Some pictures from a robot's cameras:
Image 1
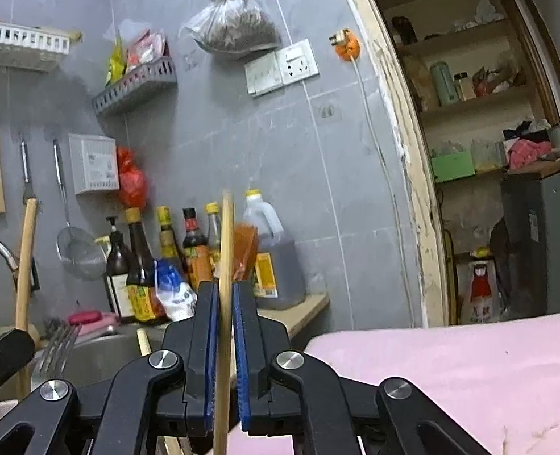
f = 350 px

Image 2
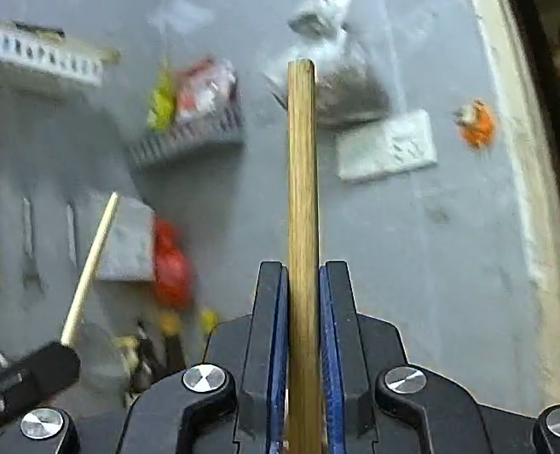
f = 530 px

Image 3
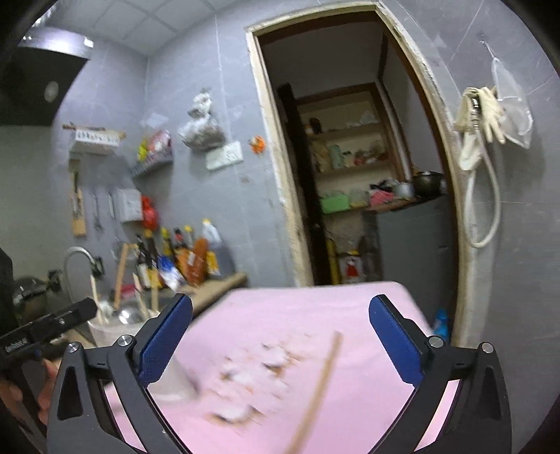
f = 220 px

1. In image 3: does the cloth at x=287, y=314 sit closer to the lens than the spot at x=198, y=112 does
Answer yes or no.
Yes.
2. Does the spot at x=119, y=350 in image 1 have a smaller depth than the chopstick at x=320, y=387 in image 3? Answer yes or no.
No.
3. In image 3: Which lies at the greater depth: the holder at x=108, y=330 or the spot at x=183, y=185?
The spot at x=183, y=185.
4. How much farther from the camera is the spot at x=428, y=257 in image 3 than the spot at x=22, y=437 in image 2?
89.9 centimetres.
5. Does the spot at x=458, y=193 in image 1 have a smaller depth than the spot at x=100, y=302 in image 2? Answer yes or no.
No.
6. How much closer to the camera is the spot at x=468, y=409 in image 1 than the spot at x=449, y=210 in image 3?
45.7 centimetres.
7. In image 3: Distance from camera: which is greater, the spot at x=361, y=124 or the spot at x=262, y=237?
The spot at x=361, y=124.
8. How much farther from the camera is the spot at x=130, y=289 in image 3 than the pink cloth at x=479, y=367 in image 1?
48.7 centimetres.
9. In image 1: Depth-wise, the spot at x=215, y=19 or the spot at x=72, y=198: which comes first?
The spot at x=215, y=19.
